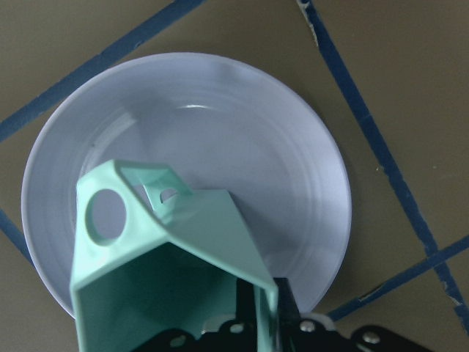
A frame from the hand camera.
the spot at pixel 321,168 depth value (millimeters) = 214
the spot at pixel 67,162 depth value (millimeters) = 209
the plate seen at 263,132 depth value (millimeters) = 216
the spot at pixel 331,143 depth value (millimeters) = 203
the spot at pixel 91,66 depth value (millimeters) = 208
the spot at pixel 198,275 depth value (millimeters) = 228
